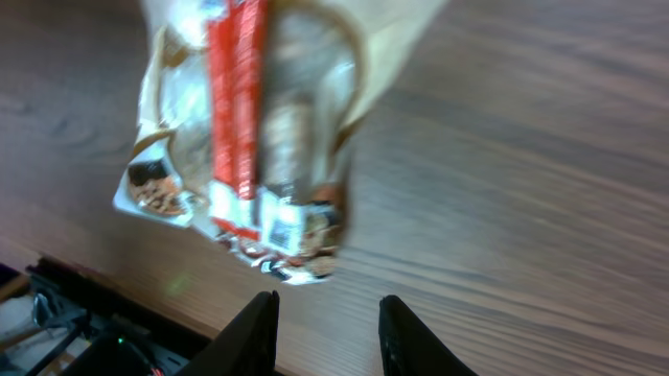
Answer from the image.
How much distance separates the camera from the point at <447, 303>? Around 21.8 cm
So how far away from us is the point at <201, 124> in this picture? Around 19.1 cm
What depth would a depth sensor at the camera report for the point at <548, 306>? Around 19.4 cm
Quick one: the point at <162, 244> or the point at <651, 171>, which is farther out from the camera? The point at <162, 244>
In this image, is the point at <486, 275> over 13 cm away from the camera? Reply YES or NO. YES
Find the distance between the point at <625, 295> and the camera. Around 17.6 cm
How far does the point at <447, 303> sit from the point at <625, 295>? Around 9.2 cm
